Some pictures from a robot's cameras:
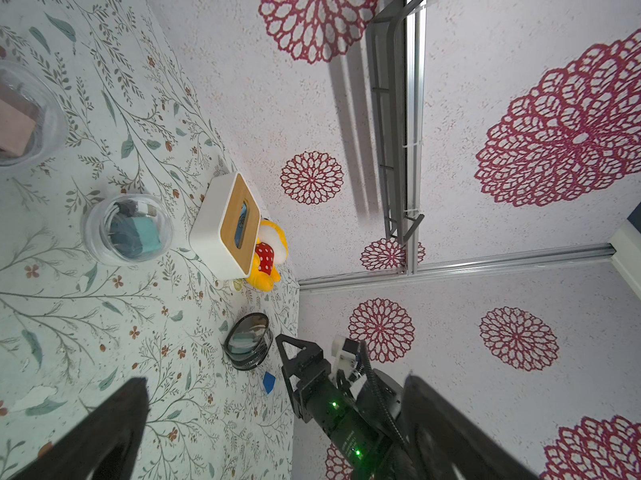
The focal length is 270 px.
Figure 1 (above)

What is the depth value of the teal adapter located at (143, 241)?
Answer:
roughly 11.1 inches
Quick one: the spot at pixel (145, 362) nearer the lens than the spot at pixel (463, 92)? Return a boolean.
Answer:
true
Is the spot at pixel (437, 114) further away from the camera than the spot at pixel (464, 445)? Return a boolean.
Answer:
true
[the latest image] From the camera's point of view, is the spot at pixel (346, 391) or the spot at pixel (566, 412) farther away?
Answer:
the spot at pixel (566, 412)
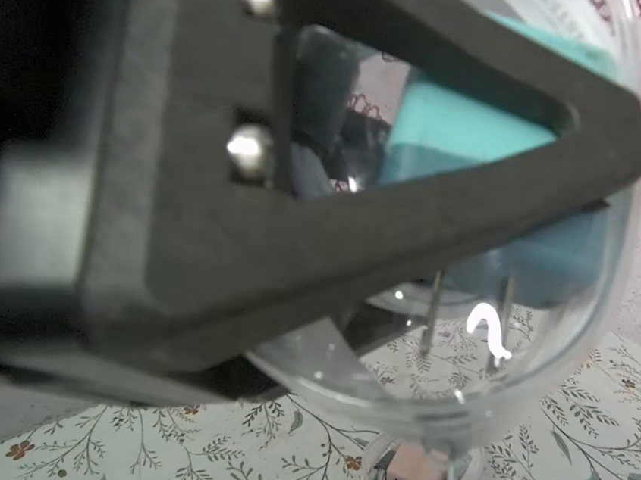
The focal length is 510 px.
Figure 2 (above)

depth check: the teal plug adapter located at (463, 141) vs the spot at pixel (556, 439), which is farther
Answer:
the spot at pixel (556, 439)
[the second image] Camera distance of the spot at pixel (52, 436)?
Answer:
roughly 19.5 inches
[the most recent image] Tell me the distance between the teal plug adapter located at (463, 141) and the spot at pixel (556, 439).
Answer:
roughly 18.3 inches
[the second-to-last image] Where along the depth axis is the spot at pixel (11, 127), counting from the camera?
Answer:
roughly 7.0 inches
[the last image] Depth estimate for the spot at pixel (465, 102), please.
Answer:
roughly 3.1 inches
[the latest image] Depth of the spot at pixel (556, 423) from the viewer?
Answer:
roughly 18.2 inches
